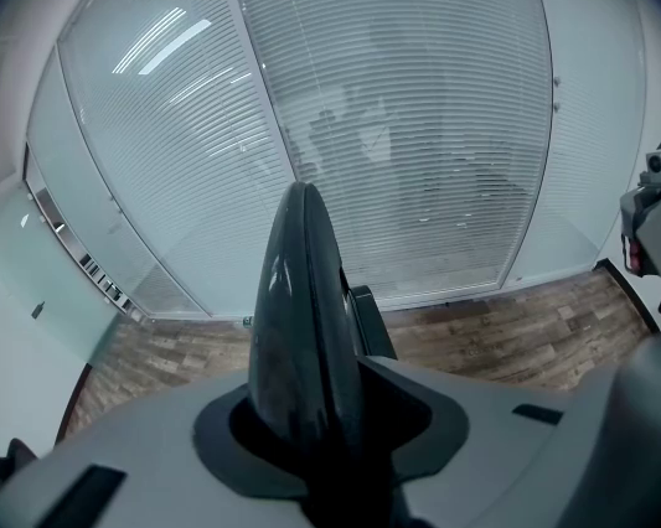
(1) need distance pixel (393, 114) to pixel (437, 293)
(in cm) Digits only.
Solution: 98.5
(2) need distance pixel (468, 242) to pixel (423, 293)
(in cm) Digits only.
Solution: 41.1
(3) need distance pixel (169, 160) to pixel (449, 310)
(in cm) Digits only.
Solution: 170.7
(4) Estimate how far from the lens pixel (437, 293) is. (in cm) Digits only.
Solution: 106.6
